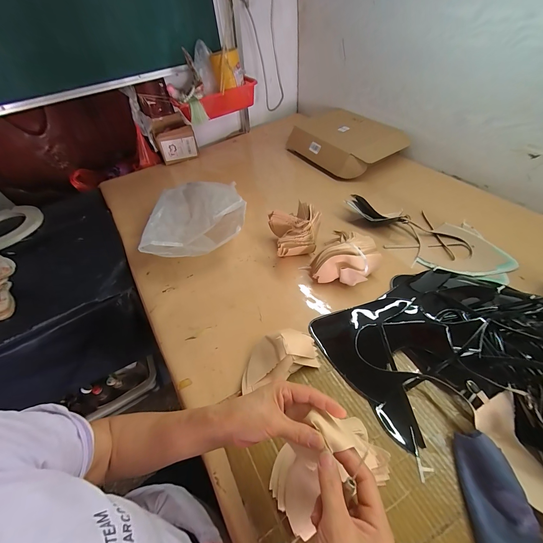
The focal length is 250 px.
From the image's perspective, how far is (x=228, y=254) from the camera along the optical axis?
26.89 inches

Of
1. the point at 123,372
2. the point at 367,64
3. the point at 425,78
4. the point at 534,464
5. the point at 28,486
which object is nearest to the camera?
the point at 28,486

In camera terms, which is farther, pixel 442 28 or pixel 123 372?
pixel 123 372

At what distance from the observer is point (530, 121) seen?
639 millimetres

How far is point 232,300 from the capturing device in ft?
1.941

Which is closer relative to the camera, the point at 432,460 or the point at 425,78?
the point at 432,460

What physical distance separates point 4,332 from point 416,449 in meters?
0.874

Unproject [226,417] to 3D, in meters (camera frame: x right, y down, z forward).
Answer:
(-0.051, 0.167, 0.286)

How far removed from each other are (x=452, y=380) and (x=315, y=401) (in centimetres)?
27.9

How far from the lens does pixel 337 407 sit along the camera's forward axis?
0.282 metres

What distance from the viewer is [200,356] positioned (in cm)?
50.3

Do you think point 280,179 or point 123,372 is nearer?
point 280,179

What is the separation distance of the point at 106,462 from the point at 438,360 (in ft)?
1.696

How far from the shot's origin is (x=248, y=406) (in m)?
0.287

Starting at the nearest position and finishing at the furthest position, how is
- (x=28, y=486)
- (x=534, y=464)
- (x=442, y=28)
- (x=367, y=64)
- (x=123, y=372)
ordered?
(x=28, y=486) → (x=534, y=464) → (x=442, y=28) → (x=367, y=64) → (x=123, y=372)

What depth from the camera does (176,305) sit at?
581 mm

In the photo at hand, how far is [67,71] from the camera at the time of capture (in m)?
0.799

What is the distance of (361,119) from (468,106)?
419 mm

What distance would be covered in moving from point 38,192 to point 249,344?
124.4cm

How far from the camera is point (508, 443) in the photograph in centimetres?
36.6

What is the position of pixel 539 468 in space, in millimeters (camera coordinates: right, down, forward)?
(368, 269, 340)

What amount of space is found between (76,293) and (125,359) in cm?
47.0

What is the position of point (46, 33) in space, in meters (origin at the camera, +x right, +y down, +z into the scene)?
(-0.677, -0.717, 0.748)
